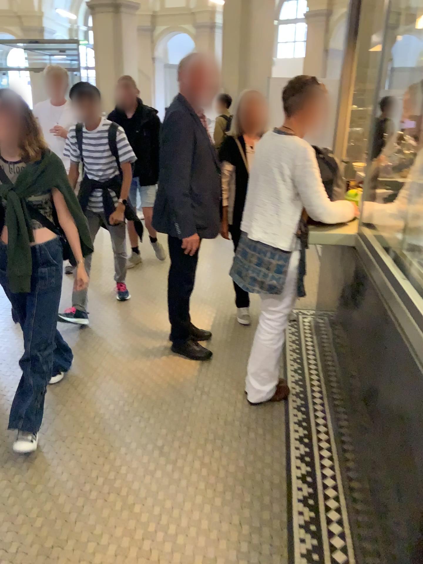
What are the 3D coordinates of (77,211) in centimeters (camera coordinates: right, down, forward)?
(-64, -33, 222)

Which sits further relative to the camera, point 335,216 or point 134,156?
point 134,156

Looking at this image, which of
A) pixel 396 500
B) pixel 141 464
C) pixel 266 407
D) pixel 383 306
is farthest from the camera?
pixel 266 407

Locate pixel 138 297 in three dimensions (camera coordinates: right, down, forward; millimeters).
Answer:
(-610, 142, 3891)

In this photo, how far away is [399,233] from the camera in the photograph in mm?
2016

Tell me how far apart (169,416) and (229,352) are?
773mm

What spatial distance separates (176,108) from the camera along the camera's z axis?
2486 mm

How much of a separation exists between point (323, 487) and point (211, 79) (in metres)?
2.10

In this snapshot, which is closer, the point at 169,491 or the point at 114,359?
the point at 169,491

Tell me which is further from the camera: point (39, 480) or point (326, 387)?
point (326, 387)

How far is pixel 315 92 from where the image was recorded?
2025 mm

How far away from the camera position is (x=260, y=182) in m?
2.14

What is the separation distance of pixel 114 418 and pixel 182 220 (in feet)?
3.61

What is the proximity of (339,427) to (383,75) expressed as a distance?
1577 millimetres

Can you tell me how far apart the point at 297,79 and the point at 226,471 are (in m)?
1.75

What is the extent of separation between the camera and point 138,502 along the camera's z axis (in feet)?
6.24

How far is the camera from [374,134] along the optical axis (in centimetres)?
188

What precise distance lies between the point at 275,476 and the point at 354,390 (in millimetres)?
564

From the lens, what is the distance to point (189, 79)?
2506mm

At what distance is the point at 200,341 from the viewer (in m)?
3.18

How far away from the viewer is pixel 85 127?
3.23 m

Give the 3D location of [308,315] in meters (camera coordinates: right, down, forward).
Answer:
(0.73, 0.26, 3.57)

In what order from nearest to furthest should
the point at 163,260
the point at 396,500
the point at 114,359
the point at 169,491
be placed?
the point at 396,500
the point at 169,491
the point at 114,359
the point at 163,260
